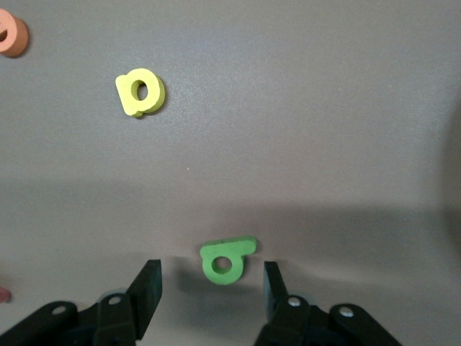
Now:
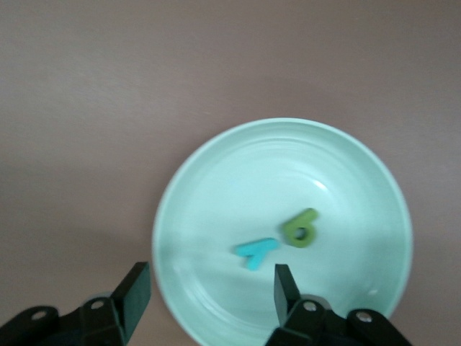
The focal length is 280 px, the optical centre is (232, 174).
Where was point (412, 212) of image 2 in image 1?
out of view
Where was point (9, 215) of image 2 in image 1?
[225, 185]
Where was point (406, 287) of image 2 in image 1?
out of view
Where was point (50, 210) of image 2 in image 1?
[284, 169]
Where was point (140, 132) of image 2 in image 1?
[419, 22]
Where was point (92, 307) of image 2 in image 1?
on the gripper
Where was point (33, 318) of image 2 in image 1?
on the gripper
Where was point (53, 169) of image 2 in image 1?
[283, 106]
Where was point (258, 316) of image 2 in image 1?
out of view
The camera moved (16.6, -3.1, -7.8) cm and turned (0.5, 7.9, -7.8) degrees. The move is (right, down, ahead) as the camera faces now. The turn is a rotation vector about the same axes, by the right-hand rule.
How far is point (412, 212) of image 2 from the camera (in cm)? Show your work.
Same point in image 1: out of view, so can't triangulate
Depth ≈ 23.9 cm
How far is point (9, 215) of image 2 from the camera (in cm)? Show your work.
Same point in image 1: (225, 185)
Lens distortion: small
With the camera's turn undone = (225, 185) rotated by (-0.5, -7.9, 7.8) degrees = (184, 184)
Parallax in x = 184 − 9 = 175 px
Pixels from centre = 184 − 232 = -48 px
Depth = (focal length × move right − pixels from centre × move ahead) ÷ parallax = (280 × 16.6 − (-48) × (-7.8)) ÷ 175 = (4648 − 374.4) ÷ 175 = 4273.6 ÷ 175 = 24.4 cm
